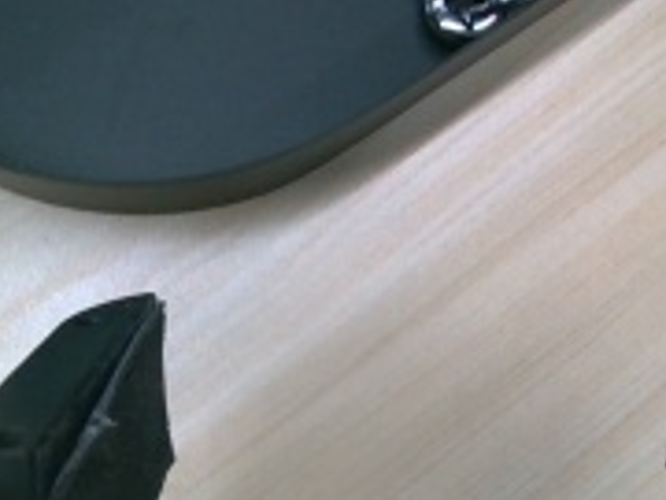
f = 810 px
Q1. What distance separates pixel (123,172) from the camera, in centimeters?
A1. That's 18 cm.

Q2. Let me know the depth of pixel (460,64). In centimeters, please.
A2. Its depth is about 18 cm.

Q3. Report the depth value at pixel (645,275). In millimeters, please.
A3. I'd estimate 184 mm.

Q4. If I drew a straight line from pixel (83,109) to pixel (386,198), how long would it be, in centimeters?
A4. It comes to 7 cm.

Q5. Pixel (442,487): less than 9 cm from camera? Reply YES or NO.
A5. NO

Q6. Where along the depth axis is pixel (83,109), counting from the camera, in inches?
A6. It's roughly 7 in from the lens.

